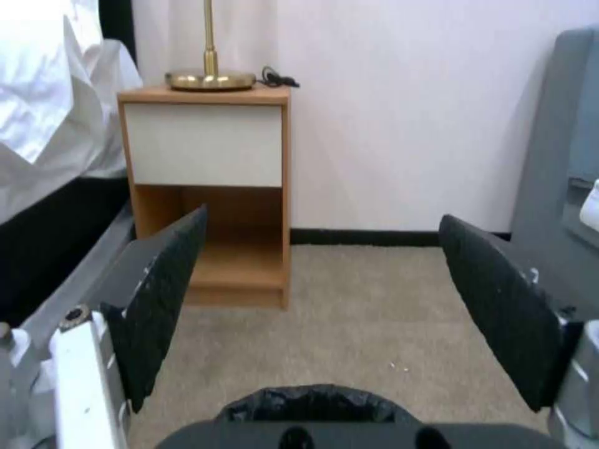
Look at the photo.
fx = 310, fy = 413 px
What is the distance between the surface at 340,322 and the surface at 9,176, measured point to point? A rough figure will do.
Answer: roughly 710 mm
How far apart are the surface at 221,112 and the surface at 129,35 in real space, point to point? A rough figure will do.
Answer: roughly 495 mm
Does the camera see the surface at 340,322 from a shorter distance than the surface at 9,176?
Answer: nope
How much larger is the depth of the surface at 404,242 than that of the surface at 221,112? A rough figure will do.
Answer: roughly 449 mm
